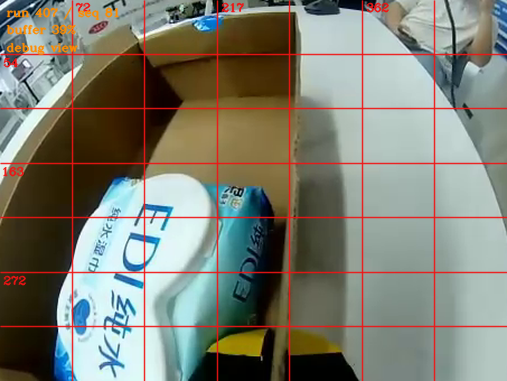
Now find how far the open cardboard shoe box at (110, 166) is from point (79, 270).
109 millimeters

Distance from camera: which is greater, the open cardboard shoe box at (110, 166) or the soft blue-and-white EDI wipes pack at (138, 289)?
the open cardboard shoe box

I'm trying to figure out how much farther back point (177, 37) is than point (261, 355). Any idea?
106 millimeters

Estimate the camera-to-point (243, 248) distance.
97 millimeters

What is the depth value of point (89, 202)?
145 millimeters

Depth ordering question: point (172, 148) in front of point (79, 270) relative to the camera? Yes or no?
no

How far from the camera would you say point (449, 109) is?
202 millimeters

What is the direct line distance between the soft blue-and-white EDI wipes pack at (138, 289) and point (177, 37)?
207 millimeters

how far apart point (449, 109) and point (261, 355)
315 millimeters

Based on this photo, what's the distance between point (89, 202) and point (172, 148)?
88 millimeters

